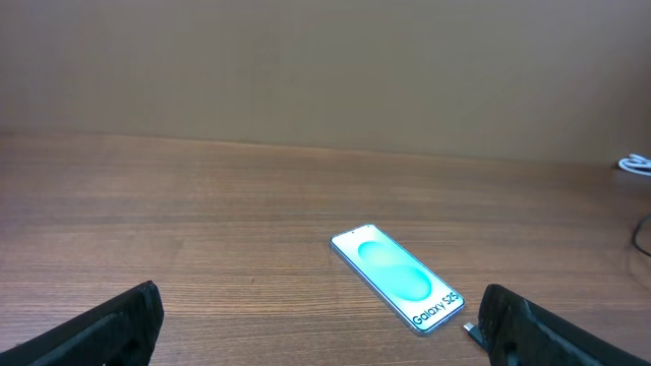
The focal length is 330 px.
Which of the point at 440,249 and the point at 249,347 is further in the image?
the point at 440,249

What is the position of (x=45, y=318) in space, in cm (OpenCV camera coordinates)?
(-22.7, 10.9, 26.3)

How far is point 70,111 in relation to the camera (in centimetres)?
53.7

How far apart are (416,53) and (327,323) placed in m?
0.468

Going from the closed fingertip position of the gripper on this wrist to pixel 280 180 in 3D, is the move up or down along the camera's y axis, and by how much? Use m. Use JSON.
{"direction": "up", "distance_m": 0.039}

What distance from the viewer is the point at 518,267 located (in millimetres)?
396

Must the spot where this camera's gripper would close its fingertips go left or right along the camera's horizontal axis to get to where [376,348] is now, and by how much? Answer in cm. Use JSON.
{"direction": "right", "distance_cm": 4.4}

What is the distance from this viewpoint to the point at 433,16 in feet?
1.760

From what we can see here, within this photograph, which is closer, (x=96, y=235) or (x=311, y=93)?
(x=96, y=235)

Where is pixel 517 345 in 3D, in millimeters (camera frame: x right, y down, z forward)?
(46, 39, 79)

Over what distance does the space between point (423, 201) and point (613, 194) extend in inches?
16.21

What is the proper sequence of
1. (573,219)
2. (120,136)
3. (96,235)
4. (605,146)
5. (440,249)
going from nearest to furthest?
(96,235), (440,249), (573,219), (120,136), (605,146)

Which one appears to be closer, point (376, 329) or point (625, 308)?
point (376, 329)

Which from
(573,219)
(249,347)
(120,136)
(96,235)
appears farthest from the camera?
(120,136)

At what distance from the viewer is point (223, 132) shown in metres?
0.591

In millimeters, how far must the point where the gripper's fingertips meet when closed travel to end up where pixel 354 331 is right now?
219

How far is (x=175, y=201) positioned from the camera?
16.62 inches

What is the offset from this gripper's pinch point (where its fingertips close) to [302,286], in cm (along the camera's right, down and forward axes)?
(-2.3, 6.8, 23.4)

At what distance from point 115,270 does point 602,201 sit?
29.52 inches

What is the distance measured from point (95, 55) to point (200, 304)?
0.440m

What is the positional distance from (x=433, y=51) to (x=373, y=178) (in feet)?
0.803

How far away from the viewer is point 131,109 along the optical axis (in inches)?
21.57

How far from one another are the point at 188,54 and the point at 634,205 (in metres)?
0.813

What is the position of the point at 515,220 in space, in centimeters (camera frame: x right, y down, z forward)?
(28.4, 5.4, 49.2)

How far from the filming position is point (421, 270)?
35.7 cm

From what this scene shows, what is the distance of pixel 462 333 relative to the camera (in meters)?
0.302

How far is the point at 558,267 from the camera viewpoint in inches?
15.91
